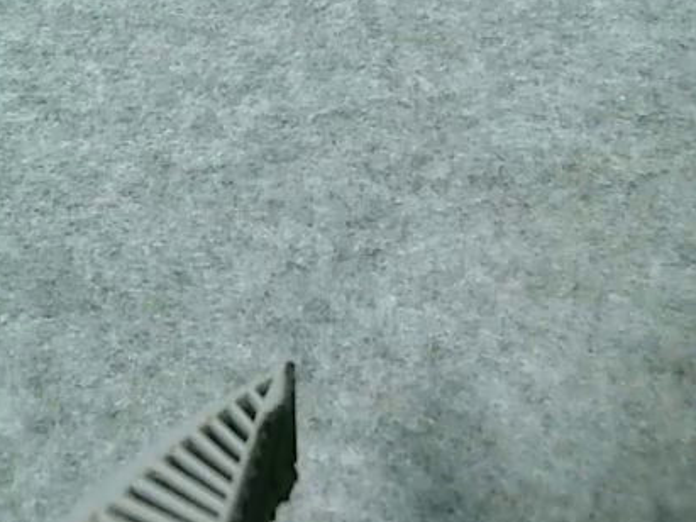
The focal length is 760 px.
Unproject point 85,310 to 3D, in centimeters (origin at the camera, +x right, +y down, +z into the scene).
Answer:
(-7.3, 1.4, 21.4)

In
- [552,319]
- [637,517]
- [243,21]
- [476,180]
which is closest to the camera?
[637,517]

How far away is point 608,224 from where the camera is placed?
0.209 m

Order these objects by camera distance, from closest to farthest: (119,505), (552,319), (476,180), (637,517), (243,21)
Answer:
(119,505)
(637,517)
(552,319)
(476,180)
(243,21)

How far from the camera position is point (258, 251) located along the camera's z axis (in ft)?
0.713

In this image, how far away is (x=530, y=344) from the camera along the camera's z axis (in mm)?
193

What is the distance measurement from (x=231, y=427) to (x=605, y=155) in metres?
0.158

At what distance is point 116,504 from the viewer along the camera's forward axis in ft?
0.291

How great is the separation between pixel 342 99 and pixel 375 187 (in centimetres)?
3.8

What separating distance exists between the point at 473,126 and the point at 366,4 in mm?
68

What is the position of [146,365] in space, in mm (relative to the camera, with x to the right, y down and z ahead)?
(-53, 27, 203)

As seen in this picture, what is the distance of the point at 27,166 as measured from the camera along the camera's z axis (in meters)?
0.245

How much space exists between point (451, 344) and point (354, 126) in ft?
0.263

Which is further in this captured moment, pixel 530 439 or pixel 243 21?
pixel 243 21

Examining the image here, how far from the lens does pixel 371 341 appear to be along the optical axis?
19.8 cm

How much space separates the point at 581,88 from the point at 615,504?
0.416 feet

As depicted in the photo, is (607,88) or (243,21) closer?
(607,88)

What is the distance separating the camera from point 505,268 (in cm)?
20.5

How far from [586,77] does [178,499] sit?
0.643 feet

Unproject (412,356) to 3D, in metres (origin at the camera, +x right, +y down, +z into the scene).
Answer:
(0.016, 0.024, 0.195)

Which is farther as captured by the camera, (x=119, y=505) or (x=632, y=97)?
(x=632, y=97)

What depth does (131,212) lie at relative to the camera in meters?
0.230

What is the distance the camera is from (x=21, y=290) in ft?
0.722
